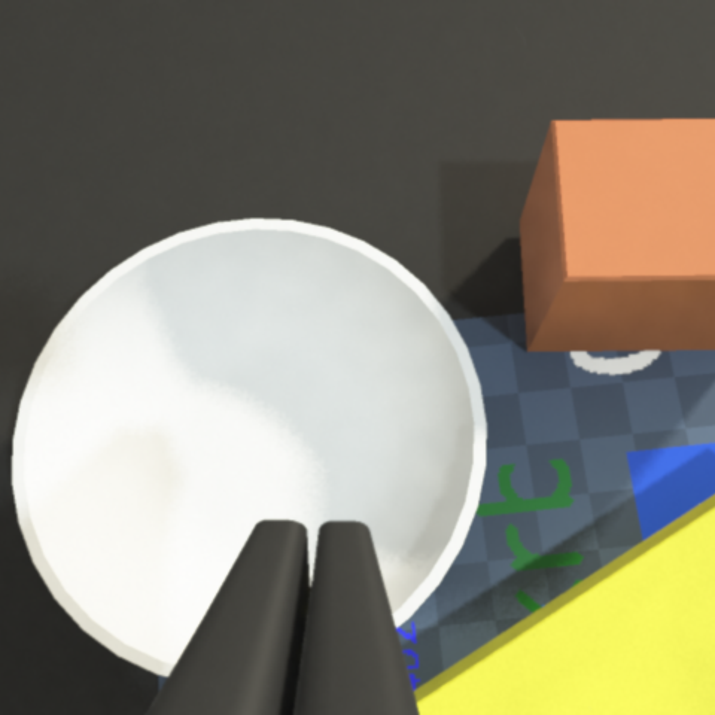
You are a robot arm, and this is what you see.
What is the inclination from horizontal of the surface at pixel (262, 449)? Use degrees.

0

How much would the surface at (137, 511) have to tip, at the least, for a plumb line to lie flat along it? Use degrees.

55

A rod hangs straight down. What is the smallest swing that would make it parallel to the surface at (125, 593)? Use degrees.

35

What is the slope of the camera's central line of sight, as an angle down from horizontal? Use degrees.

73

